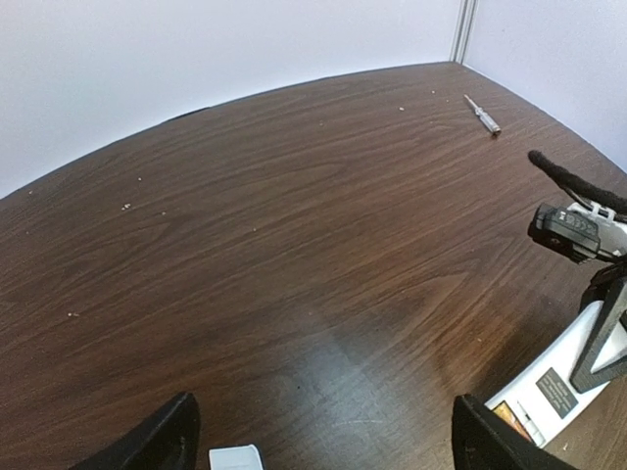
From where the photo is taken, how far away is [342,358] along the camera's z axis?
23.2 centimetres

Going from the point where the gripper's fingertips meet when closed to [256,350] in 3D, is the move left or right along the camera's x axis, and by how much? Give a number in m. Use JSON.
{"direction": "left", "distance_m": 0.050}

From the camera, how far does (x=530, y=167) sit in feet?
1.302

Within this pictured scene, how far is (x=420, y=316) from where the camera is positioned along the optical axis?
0.832 ft

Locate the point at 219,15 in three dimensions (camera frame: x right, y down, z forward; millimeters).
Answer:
(-156, -352, 407)

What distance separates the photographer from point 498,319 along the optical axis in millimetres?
250

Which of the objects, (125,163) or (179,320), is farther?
(125,163)

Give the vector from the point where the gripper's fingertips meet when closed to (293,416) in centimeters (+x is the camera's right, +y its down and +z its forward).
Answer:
(-2.0, 6.5, 11.0)

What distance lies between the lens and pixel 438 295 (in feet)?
0.875

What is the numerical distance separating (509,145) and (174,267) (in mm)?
477

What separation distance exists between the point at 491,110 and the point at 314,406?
1.820 feet

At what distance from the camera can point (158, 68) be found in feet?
1.359

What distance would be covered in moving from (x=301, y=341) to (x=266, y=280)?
0.062 metres

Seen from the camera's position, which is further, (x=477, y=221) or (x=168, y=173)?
(x=168, y=173)

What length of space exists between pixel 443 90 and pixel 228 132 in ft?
1.309

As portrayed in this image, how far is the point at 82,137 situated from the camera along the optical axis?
1.358 feet

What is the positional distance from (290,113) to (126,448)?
469 mm

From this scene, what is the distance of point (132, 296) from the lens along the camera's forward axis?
0.259m

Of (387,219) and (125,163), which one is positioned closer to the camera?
(387,219)

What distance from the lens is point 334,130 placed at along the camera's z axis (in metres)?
0.429

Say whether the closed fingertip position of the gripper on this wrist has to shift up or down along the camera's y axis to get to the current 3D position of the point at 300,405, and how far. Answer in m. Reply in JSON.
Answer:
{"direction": "down", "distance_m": 0.058}

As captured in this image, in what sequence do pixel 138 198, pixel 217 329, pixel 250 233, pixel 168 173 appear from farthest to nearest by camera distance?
pixel 168 173
pixel 138 198
pixel 250 233
pixel 217 329

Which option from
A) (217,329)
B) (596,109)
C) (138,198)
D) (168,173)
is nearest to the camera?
(217,329)

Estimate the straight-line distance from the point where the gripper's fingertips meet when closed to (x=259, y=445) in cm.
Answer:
13.3

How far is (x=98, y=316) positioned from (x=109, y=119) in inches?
13.58

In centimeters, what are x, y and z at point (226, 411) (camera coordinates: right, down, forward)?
(-6.6, 11.7, 20.3)

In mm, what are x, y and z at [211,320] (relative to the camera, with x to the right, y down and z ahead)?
(-88, 61, 249)
